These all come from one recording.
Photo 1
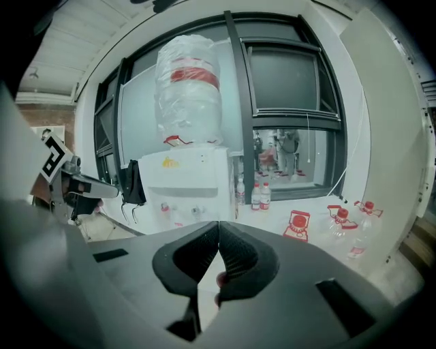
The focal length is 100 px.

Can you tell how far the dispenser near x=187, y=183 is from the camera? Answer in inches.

10.6

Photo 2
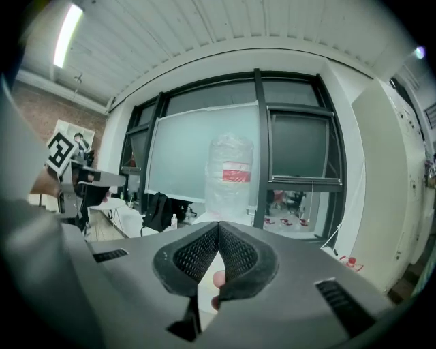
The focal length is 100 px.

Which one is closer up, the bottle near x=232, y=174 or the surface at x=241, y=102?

bottle near x=232, y=174

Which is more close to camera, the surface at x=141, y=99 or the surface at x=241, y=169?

surface at x=241, y=169

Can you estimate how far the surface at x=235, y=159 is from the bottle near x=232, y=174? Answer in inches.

3.0

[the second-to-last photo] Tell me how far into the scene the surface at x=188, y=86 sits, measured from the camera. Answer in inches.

9.8

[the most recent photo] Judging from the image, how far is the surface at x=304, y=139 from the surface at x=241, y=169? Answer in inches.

40.1

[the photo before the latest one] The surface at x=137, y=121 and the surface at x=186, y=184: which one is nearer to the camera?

surface at x=186, y=184

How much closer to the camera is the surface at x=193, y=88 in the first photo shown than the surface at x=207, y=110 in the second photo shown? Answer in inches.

40.1

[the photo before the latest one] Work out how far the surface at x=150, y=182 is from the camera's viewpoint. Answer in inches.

11.6

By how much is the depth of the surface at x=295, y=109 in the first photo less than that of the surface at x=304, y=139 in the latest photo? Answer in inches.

12.4

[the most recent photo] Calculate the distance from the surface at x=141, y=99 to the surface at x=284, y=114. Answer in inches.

106.6

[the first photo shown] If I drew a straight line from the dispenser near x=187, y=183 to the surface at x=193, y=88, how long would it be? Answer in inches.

11.1

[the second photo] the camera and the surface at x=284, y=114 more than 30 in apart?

yes

